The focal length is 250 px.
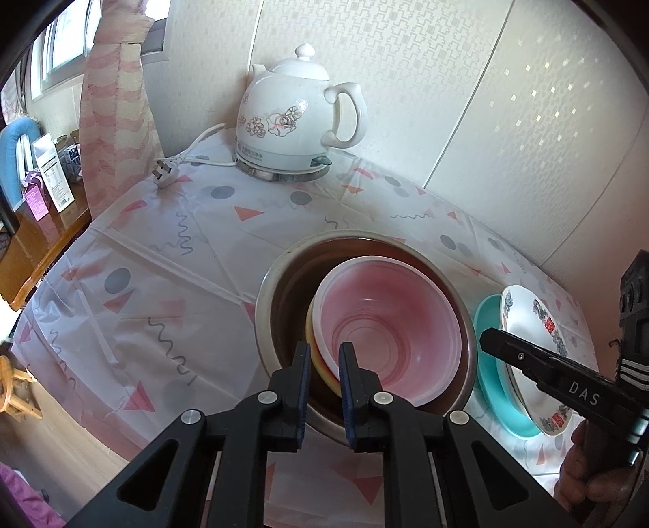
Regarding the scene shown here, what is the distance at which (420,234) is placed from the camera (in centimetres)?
33.2

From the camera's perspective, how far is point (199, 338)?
7.03 inches

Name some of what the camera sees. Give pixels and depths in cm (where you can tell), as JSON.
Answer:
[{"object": "white floral kettle", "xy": [292, 121], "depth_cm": 25.7}, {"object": "pink plastic bowl", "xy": [389, 325], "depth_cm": 19.4}, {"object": "large steel bowl", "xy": [276, 284], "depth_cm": 16.5}, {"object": "yellow bowl", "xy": [314, 345]}, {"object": "teal plate", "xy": [486, 358]}]

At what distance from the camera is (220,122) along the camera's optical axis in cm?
42.1

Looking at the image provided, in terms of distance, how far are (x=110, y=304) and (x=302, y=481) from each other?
220mm

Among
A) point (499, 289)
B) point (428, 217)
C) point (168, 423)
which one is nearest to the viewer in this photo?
point (168, 423)

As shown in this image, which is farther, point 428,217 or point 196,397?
point 428,217

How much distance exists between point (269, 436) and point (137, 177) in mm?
505

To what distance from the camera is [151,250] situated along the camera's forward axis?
0.211 m

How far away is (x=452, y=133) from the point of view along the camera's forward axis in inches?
13.30

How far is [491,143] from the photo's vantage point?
32.2 cm

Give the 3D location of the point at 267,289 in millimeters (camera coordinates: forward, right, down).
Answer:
(162, -36, 4)

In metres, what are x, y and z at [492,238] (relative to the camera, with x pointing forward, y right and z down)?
(0.409, 0.339, -0.091)

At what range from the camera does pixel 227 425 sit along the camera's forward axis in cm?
6.8

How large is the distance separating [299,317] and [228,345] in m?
0.065

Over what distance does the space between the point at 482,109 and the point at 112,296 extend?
0.574 metres

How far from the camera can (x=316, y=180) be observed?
0.346 metres

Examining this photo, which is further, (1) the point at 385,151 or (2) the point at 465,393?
(1) the point at 385,151
